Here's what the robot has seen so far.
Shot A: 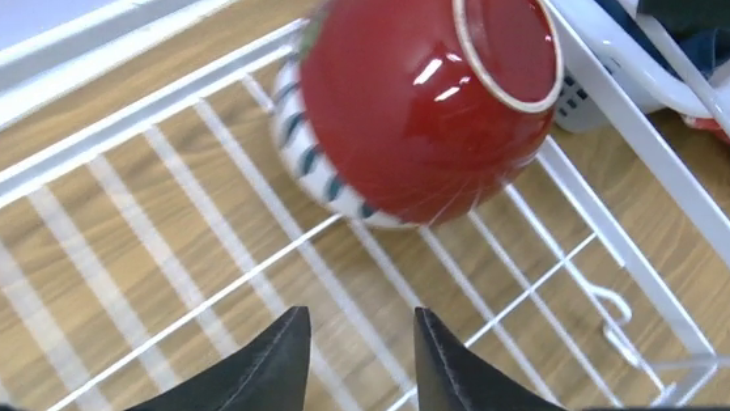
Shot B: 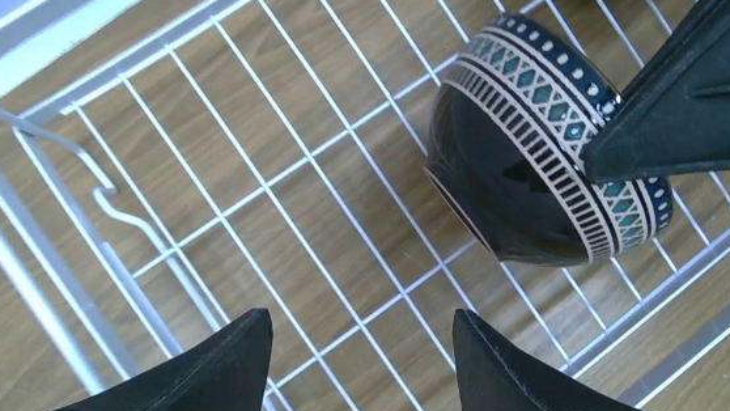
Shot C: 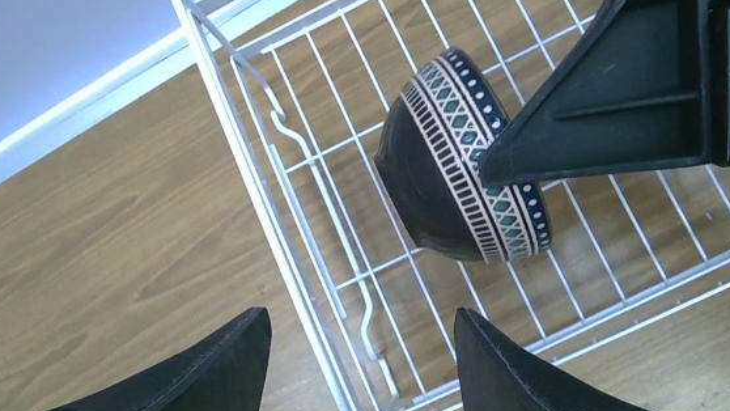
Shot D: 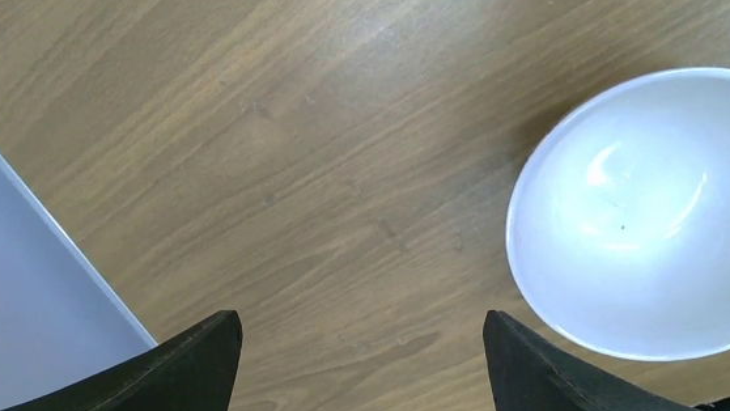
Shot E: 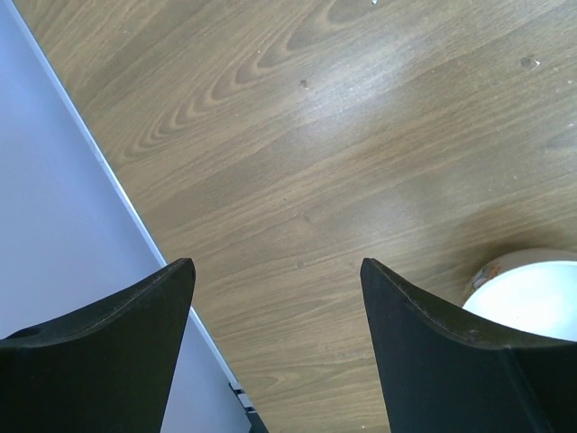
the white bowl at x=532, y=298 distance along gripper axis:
4.6 centimeters
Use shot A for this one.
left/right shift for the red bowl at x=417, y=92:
Right by 1.9 centimeters
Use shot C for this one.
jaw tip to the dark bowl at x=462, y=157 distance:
9.9 centimeters
